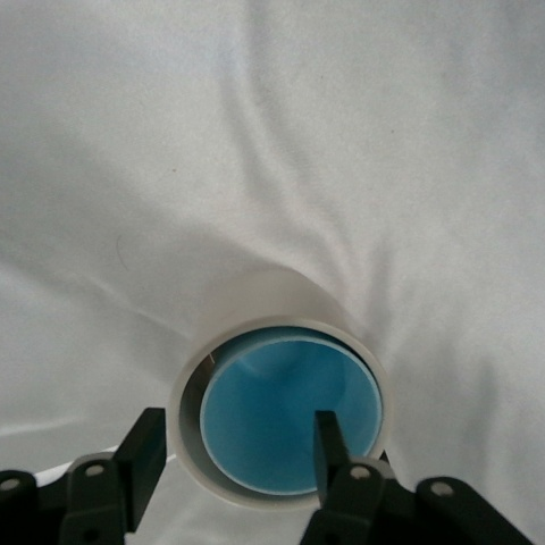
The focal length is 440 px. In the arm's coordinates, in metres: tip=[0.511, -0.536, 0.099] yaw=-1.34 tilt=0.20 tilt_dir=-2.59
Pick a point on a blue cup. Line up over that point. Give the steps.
Blue cup: pixel (277, 375)
Going straight down, the gripper lands at: (238, 335)
Offset right in the picture ≈ 0.021 m
Offset up in the picture ≈ -0.019 m
Picture right, in the arm's axes = (cos(yaw), sin(yaw)) = (cos(-1.34), sin(-1.34)) = (0.229, -0.973)
Picture up, in the arm's axes = (-sin(yaw), cos(yaw)) = (0.973, 0.229)
Move = offset right × picture right + offset up × picture up = 0.021 × (0.229, -0.973) + (-0.019) × (0.973, 0.229) = (-0.014, -0.025) m
Target = tip + move = (0.511, -0.536) + (-0.014, -0.025) = (0.497, -0.561) m
Distance to move = √((-0.014)² + (-0.025)²) = 0.029 m
Already lined up (within 0.02 m)? 0.029 ≥ 0.02, so no
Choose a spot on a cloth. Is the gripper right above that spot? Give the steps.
Cloth: pixel (108, 158)
Going straight down, the gripper lands at: (238, 335)
Offset right in the picture ≈ -0.064 m
Offset up in the picture ≈ 0.102 m
Picture right, in the arm's axes = (cos(yaw), sin(yaw)) = (cos(-1.34), sin(-1.34)) = (0.229, -0.973)
Picture up, in the arm's axes = (-sin(yaw), cos(yaw)) = (0.973, 0.229)
Move = offset right × picture right + offset up × picture up = -0.064 × (0.229, -0.973) + 0.102 × (0.973, 0.229) = (0.085, 0.086) m
Target = tip + move = (0.511, -0.536) + (0.085, 0.086) = (0.596, -0.450) m
Distance to move = √(0.085² + 0.086²) = 0.121 m
Lined up (within 0.02 m)? 0.121 ≥ 0.02, so no
